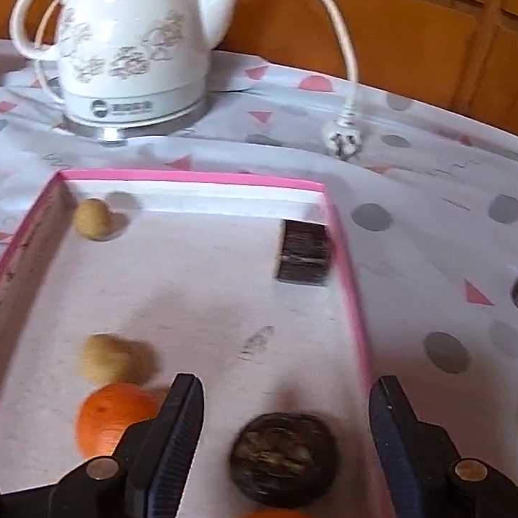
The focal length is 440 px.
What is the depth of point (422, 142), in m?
0.429
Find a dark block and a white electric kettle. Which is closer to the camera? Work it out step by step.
Dark block: at (304, 251), depth ≈ 23.3 cm
White electric kettle: at (135, 46), depth ≈ 30.8 cm
Depths: 23.3 < 30.8
Answer: dark block
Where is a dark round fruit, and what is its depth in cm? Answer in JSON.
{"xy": [283, 458], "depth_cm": 15.6}
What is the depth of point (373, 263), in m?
0.277
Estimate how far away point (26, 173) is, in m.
0.305
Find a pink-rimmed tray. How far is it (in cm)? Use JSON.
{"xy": [345, 271], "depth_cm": 22.9}
